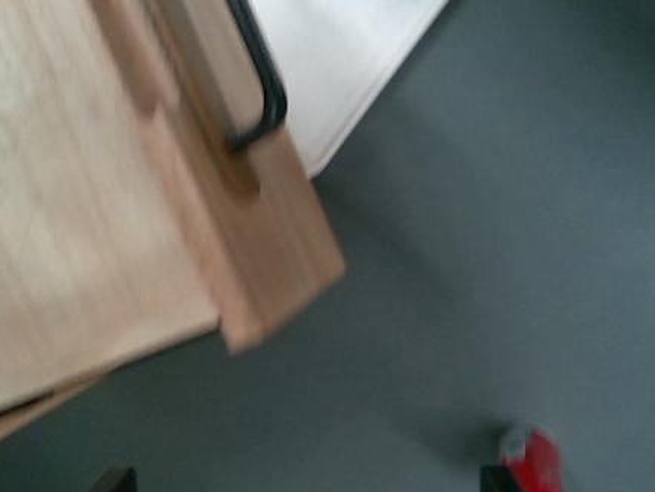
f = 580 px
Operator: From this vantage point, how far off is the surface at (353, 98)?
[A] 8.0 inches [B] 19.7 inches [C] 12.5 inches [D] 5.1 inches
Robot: B
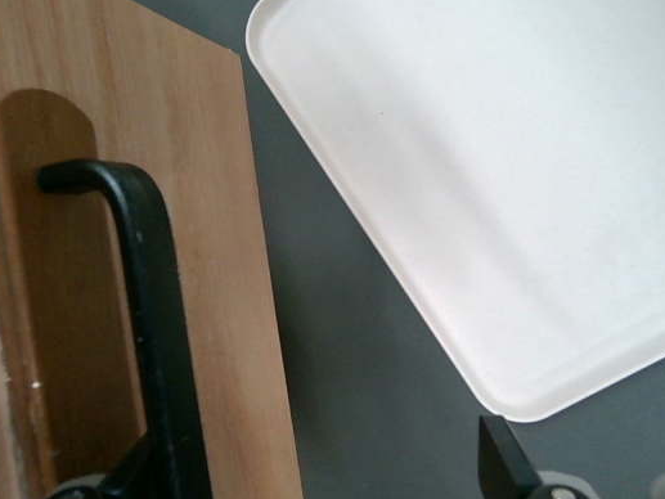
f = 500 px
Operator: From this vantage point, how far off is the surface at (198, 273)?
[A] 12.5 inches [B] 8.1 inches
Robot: B
